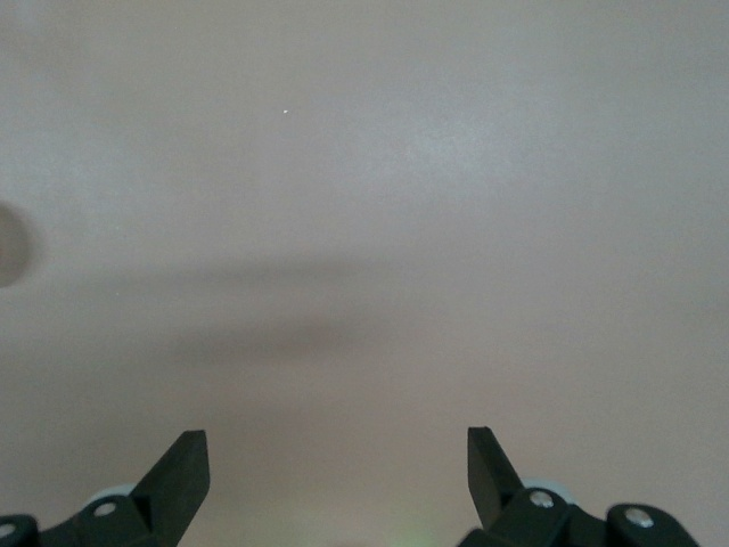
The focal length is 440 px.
What is the true 3D distance from the point at (549,406) to the point at (373,418)?
around 258mm
From the camera, how far is the point at (485,185)?
around 588mm
Where along the depth axis is the point at (549,406), counting from the camera?
around 638mm
